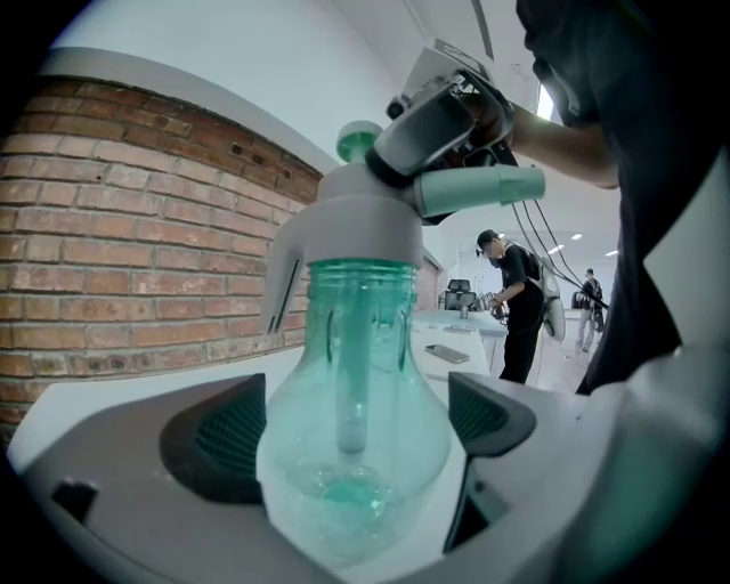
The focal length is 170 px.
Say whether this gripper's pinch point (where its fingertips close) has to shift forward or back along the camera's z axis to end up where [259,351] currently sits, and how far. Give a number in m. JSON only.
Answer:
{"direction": "forward", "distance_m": 0.362}

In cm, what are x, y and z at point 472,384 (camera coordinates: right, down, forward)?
(4.9, 4.1, 6.3)

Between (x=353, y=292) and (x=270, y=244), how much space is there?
1.754 feet

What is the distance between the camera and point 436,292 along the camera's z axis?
277.5 cm

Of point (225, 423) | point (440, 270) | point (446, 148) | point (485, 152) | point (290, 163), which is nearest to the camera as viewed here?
point (225, 423)

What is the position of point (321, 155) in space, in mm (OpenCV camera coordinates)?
(-145, -478, 497)

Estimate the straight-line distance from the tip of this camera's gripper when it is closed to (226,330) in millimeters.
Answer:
475

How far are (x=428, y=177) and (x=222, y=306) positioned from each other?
52.1cm

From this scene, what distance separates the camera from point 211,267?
358mm

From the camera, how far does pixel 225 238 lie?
1.255ft

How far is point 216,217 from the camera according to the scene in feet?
1.161

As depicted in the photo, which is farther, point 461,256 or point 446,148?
point 461,256

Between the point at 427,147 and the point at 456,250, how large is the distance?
3.645 m

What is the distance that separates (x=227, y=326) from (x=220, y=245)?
0.720ft

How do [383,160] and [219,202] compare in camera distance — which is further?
[219,202]

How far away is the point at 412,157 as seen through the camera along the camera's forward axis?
65mm

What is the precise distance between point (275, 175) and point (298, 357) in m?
0.617

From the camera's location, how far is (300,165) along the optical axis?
0.563 m

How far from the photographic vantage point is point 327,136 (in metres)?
0.481

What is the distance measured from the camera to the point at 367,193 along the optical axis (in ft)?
0.241

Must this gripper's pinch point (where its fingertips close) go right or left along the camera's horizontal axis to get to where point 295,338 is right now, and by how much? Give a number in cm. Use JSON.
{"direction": "left", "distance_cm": 25.0}

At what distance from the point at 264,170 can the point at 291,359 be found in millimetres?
615

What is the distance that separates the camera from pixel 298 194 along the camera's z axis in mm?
572

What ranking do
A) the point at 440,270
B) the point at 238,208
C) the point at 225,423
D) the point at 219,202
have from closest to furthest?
the point at 225,423
the point at 219,202
the point at 238,208
the point at 440,270

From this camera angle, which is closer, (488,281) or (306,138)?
(306,138)

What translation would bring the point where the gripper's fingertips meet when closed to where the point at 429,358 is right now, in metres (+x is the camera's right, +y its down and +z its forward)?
(0.210, 0.163, 0.414)

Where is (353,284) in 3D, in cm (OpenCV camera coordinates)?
(-0.5, -0.4, 7.8)
